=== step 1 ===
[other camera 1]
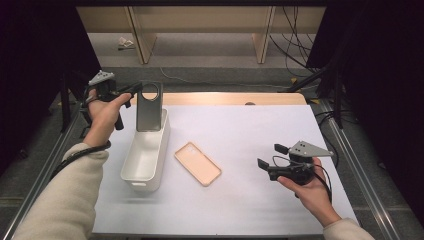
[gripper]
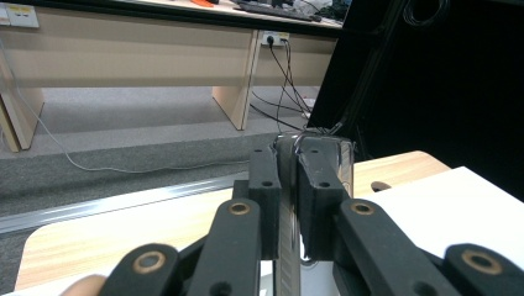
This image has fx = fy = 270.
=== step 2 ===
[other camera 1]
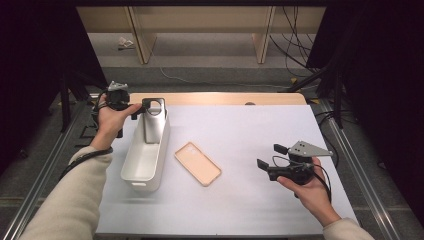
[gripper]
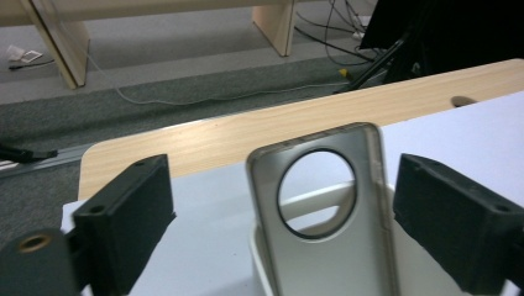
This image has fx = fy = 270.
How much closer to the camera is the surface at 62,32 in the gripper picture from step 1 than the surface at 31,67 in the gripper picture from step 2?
37cm
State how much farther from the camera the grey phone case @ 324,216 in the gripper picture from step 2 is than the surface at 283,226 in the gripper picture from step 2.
3cm
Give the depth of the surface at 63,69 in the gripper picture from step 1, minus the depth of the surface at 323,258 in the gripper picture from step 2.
111cm
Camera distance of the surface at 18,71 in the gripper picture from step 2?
151cm
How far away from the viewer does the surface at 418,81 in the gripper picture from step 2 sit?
46cm
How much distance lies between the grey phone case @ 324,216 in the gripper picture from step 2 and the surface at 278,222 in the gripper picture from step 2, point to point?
4cm
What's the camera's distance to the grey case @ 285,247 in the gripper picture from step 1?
9cm
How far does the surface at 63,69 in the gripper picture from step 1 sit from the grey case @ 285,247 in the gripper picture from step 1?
156cm
